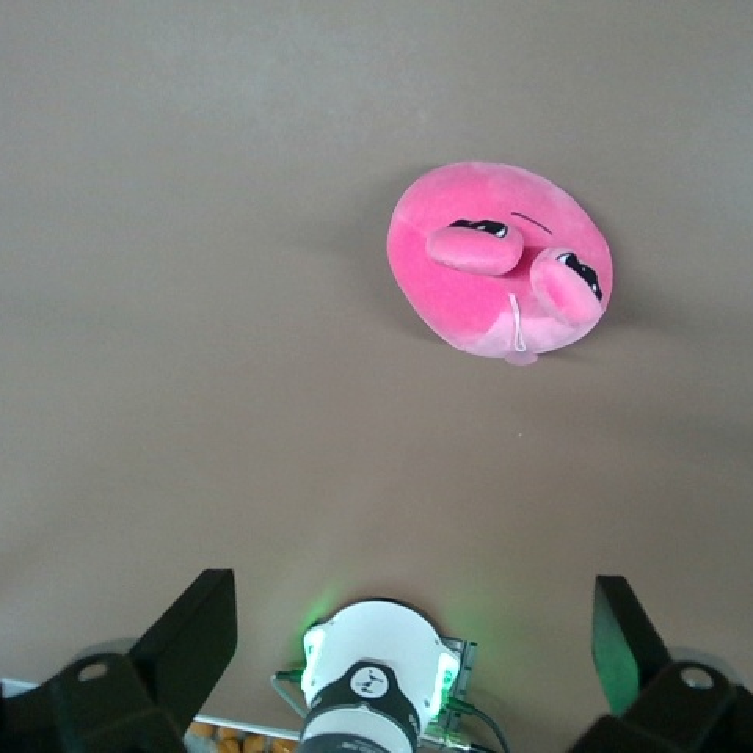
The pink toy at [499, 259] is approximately 18 cm in width.
